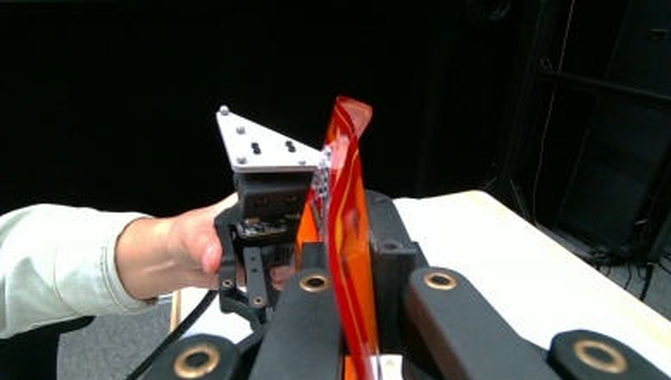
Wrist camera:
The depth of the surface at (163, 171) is 119 cm.
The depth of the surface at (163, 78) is 108 cm.
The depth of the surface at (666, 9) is 125 cm.
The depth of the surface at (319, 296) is 7 cm.
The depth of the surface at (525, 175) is 160 cm.
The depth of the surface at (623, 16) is 122 cm.
